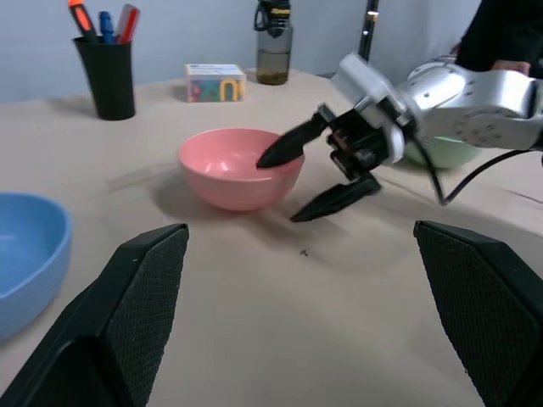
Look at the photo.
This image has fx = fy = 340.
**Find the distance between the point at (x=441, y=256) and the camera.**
Roughly 8.9 cm.

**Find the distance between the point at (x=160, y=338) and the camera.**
Roughly 7.9 cm.

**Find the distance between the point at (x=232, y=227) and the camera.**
Roughly 32.9 cm.

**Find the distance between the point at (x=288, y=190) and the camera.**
Roughly 34.4 cm.

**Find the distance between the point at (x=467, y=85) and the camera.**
Roughly 30.5 cm.

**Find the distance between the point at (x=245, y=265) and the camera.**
Roughly 28.7 cm.

